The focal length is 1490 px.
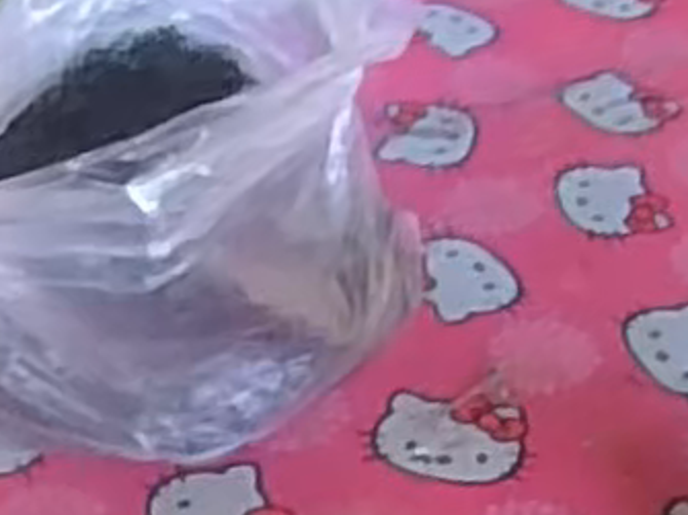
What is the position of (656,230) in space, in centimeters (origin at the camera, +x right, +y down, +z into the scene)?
(21.0, -1.8, 102.7)

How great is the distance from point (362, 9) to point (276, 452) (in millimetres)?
252

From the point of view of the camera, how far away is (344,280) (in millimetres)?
808

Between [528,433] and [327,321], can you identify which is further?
[528,433]

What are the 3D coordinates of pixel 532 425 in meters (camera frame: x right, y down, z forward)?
(0.108, 0.097, 0.865)

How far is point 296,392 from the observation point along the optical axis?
773 mm

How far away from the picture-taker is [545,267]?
979 mm

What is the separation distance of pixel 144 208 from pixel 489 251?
1.252 ft

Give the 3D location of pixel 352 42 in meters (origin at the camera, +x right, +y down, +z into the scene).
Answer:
(0.004, -0.116, 0.811)

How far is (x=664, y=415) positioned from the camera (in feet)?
2.906

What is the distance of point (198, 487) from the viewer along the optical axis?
0.804m

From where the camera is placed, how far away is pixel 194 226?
2.220ft

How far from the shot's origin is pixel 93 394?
2.445 ft

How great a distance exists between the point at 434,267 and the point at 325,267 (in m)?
0.187

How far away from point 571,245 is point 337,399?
22.5 centimetres

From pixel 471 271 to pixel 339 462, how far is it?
197 millimetres

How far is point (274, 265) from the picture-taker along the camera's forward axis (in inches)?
29.45

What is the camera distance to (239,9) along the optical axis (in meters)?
0.883
